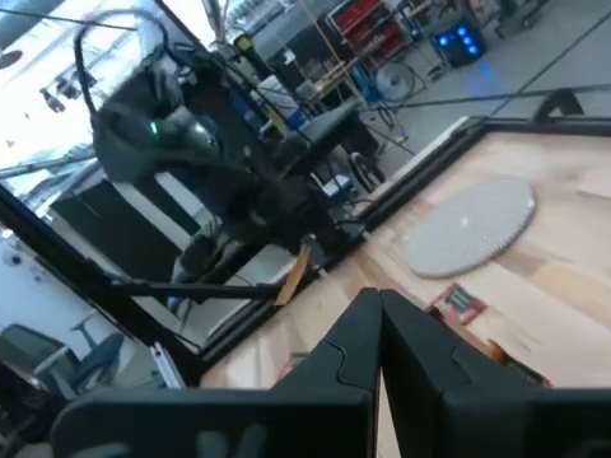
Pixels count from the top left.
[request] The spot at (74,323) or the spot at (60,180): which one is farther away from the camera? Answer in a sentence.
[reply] Of the spot at (74,323) and the spot at (60,180), the more distant from the viewpoint is the spot at (60,180).
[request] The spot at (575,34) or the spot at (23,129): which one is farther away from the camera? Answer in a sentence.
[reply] Of the spot at (575,34) and the spot at (23,129), the more distant from the viewpoint is the spot at (23,129).
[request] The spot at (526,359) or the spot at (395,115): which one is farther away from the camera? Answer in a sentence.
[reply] Of the spot at (526,359) and the spot at (395,115), the more distant from the viewpoint is the spot at (395,115).
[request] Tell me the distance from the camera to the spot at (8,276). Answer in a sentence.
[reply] Along the camera's viewing axis, the spot at (8,276) is 12.8 feet out.
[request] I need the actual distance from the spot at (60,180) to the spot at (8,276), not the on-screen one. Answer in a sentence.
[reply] Measured in 3D, the distance from the spot at (60,180) to the spot at (8,276) is 3.5 feet.
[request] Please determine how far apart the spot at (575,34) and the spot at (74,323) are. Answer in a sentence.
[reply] Measured in 3D, the distance from the spot at (575,34) to the spot at (74,323) is 16.1 feet.
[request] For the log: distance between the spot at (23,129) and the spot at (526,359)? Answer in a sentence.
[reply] Taking depth into account, the spot at (23,129) and the spot at (526,359) are 16.2 feet apart.
